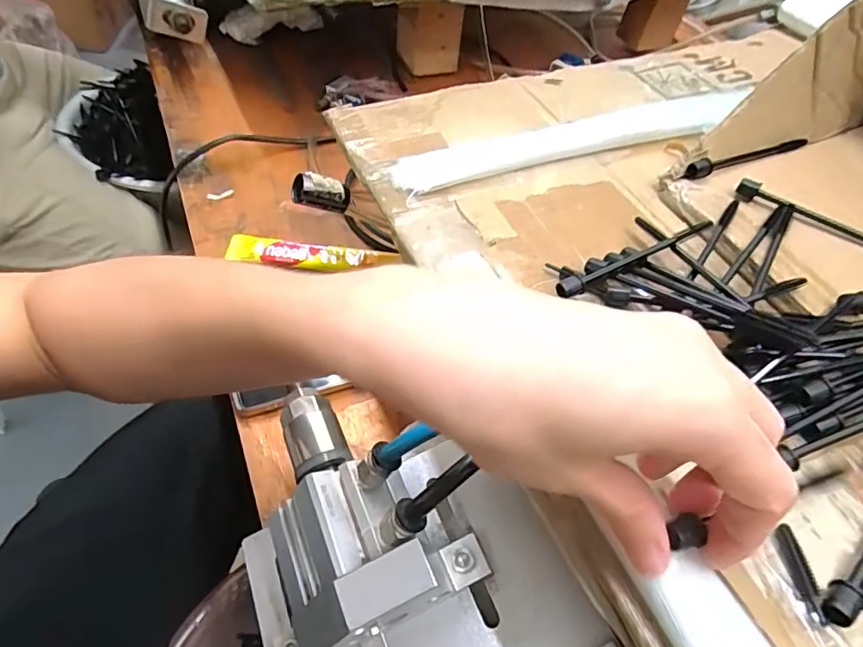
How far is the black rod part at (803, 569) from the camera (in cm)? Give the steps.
Opposite edges: (778, 526), (824, 625)
True span ≈ 3.9 cm
Span in pixels = √((824 - 778)² + (625 - 526)²) = 109 px
Focal length ≈ 520 px
Depth = focal length · true span / span in pixels = 520 · 3.9 / 109 = 18.6 cm
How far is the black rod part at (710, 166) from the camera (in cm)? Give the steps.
Opposite edges: (680, 176), (806, 139)
True span ≈ 8.4 cm
Span in pixels = √((806 - 680)² + (176 - 139)²) = 131 px
Depth = focal length · true span / span in pixels = 520 · 8.4 / 131 = 33.3 cm
